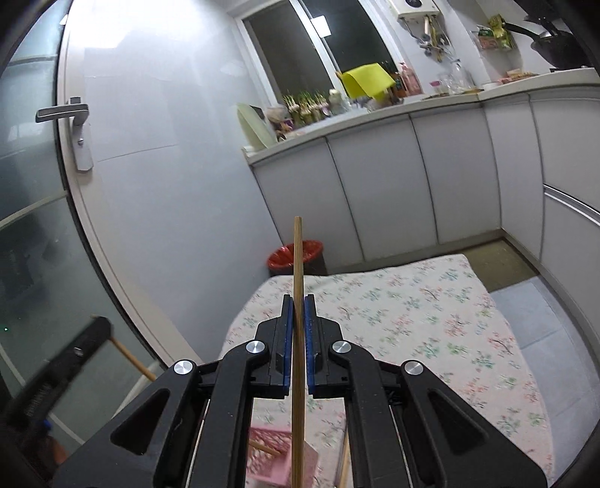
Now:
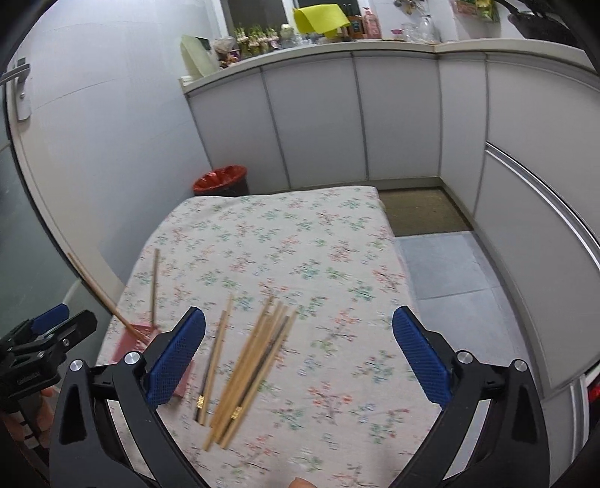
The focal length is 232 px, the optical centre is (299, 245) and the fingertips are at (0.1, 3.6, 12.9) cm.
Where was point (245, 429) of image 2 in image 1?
out of view
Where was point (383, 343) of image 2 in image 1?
[509, 402]
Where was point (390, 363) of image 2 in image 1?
[517, 416]
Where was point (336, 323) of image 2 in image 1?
[466, 394]
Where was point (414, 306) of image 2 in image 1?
[526, 363]
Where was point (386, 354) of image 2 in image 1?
[513, 410]
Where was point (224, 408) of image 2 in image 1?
out of view
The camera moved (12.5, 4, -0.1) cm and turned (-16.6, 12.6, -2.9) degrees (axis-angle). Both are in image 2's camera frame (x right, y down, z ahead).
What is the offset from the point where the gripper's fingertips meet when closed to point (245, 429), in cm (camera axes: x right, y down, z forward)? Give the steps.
Match in image 1: out of view, so can't triangulate
Depth by eye ≈ 21.7 cm
Right of the camera ≈ -6.9 cm
Down from the camera ≈ 23.1 cm
Offset = (right, down, depth) - fingertips = (-6.9, 23.1, 21.7) - (0.1, 3.6, 12.9) = (-7.0, 19.5, 8.8) cm
Between the fingers? no
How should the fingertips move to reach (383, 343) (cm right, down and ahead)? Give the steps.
Match in image 1: (509, 402)
Lens distortion: too large to triangulate
Depth by eye ≈ 27.7 cm
Right of the camera ≈ 11.1 cm
Down from the camera ≈ 13.2 cm
Offset = (right, down, depth) - fingertips = (11.1, 13.2, 27.7) - (0.1, 3.6, 12.9) = (11.0, 9.6, 14.8) cm
Between the fingers? no
